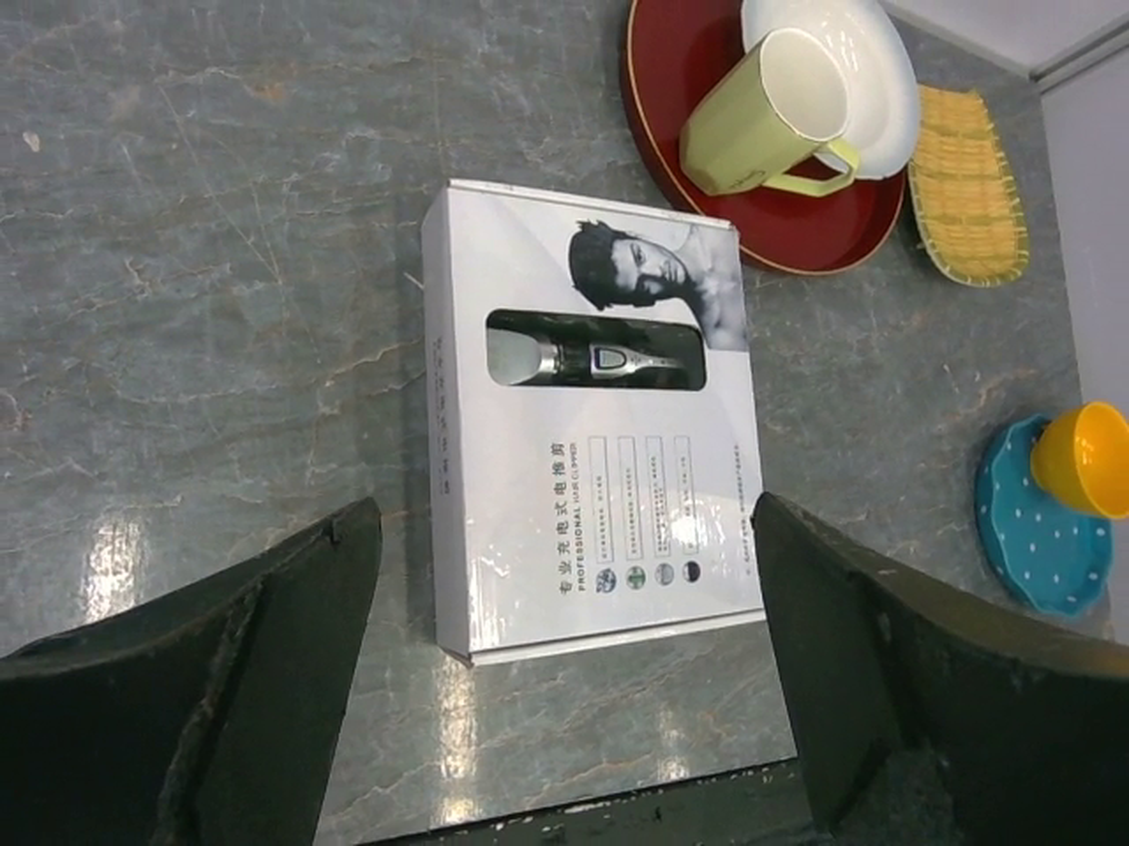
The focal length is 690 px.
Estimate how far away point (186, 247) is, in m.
0.38
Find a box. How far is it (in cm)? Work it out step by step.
Pixel: (597, 459)
Endpoints: (586, 200), (601, 646)
Span in pixels = √((601 − 586)² + (646 − 200)²) = 446 px
Real span ≈ 26.9 cm
Depth = focal length × real span / span in pixels = 690 × 26.9 / 446 = 41.6 cm
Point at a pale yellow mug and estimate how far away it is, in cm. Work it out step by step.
Pixel: (778, 110)
Endpoints: (692, 112), (849, 112)
Span in pixels = 849 − 692 = 157 px
Real span ≈ 11.0 cm
Depth = focal length × real span / span in pixels = 690 × 11.0 / 157 = 48.3 cm
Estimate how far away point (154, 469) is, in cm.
36.1
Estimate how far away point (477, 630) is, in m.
0.36
